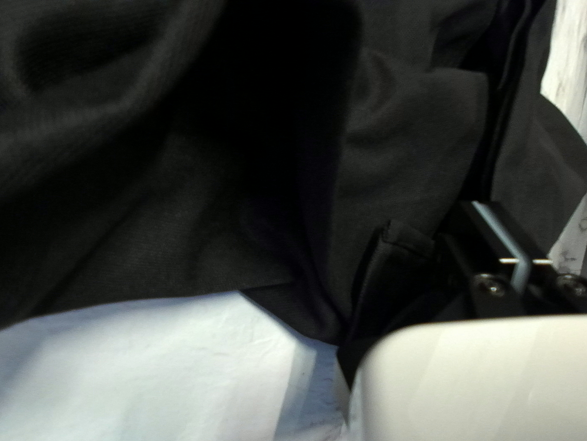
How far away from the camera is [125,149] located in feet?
0.287

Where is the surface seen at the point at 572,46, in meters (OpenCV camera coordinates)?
(0.256, -0.160, 0.395)

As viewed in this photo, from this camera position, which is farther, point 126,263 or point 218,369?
point 218,369

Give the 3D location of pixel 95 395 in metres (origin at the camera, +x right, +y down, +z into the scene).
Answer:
(-0.057, 0.050, 0.125)

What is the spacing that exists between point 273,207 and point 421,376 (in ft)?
0.286

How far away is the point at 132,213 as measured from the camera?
0.096 metres

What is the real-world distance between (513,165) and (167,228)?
0.168 metres

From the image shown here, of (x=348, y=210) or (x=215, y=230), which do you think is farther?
(x=348, y=210)

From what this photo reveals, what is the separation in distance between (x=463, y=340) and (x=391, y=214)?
0.105m

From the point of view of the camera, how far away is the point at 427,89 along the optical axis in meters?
0.167

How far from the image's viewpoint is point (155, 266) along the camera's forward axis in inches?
4.15

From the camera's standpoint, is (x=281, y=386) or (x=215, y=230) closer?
(x=215, y=230)

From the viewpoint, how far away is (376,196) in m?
0.172

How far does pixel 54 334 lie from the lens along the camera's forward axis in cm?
11.5

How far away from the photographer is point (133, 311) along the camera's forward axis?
13.0cm

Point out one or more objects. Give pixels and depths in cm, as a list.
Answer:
- t-shirt (410, 139): 17.3 cm

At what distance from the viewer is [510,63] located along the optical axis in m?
0.200

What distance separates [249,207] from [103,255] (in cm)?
5.8
